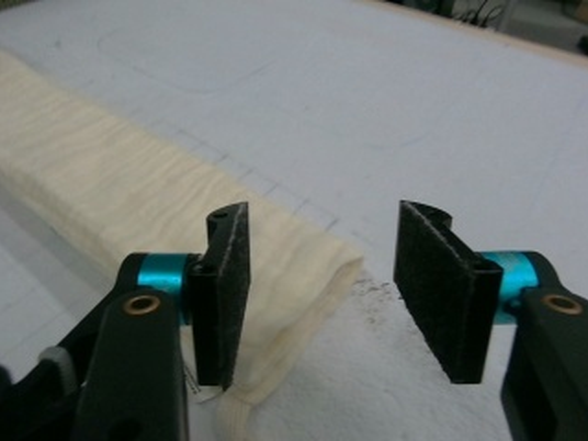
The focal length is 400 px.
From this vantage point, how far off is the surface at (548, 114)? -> about 0.273 m
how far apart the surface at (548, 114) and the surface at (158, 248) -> about 0.267 m
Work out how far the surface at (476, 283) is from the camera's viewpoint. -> about 0.069 m
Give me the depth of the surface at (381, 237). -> about 0.195 m
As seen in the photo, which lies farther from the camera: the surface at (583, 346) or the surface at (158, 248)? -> the surface at (158, 248)
